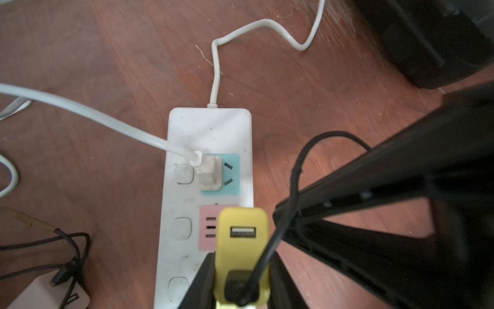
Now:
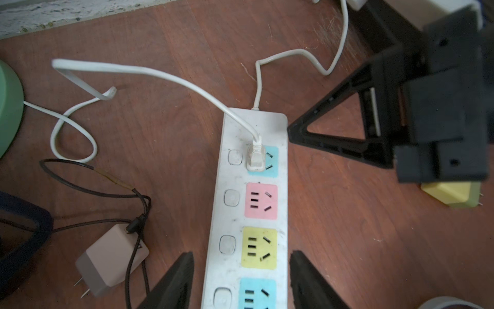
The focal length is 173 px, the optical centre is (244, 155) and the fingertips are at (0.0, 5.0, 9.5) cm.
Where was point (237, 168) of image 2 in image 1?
[188, 188]
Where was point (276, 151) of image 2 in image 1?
[237, 160]
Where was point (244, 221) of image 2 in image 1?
[198, 256]
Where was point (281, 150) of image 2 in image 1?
[243, 158]
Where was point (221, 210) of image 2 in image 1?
[169, 246]
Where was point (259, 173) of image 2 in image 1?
[216, 192]
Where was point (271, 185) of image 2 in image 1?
[231, 205]
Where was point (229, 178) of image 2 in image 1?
[177, 203]
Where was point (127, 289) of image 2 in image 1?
out of view
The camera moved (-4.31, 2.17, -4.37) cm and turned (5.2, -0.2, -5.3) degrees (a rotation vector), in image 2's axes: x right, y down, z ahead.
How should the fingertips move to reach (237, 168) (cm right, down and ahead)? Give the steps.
Same point in image 1: (188, 188)
Lens distortion: small
Corrected for the turn = (188, 188) rotated by (-5.2, 0.2, 5.3) degrees = (184, 199)
Parallax in x = 184 - 237 = -53 px
Pixels from centre = 184 - 244 = -60 px
Depth = (focal length × move right - pixels from centre × move ahead) / parallax = (173 × (-4.31) - (-60) × (-4.37)) / (-53) = (-745.63 - 262.2) / (-53) = -1007.83 / (-53) = 19.0 cm
Right of the camera = (x - centre x) × depth / focal length = (237 - 244) × 19.0 / 173 = -0.8 cm
Down from the camera = (y - centre y) × depth / focal length = (168 - 155) × 19.0 / 173 = 1.4 cm
Offset = (right, down, depth) - fingertips = (-0.8, 1.4, 19.0) - (0.0, 5.0, 9.5) = (-0.8, -3.6, 9.5) cm
Between the fingers? no
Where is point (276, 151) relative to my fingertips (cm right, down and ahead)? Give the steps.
Same point in image 1: (237, 160)
Lens distortion: small
Corrected for the turn = (237, 160) rotated by (-5.2, 0.2, 5.3) degrees = (236, 175)
Parallax in x = 236 - 276 = -40 px
Pixels from centre = 236 - 244 = -8 px
Depth = (focal length × move right - pixels from centre × move ahead) / parallax = (173 × (-4.31) - (-8) × (-4.37)) / (-40) = (-745.63 - 34.96) / (-40) = -780.59 / (-40) = 19.5 cm
Right of the camera = (x - centre x) × depth / focal length = (276 - 244) × 19.5 / 173 = 3.6 cm
Down from the camera = (y - centre y) × depth / focal length = (151 - 155) × 19.5 / 173 = -0.5 cm
Offset = (right, down, depth) - fingertips = (3.6, -0.5, 19.5) - (0.0, 5.0, 9.5) = (3.6, -5.5, 10.0) cm
Between the fingers? no
